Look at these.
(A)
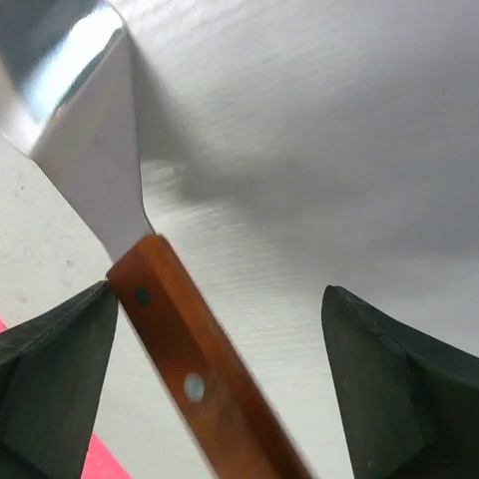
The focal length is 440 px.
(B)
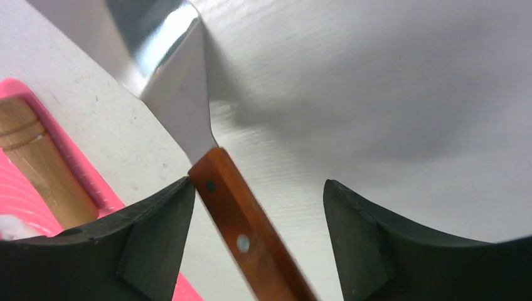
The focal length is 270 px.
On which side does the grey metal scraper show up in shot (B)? left
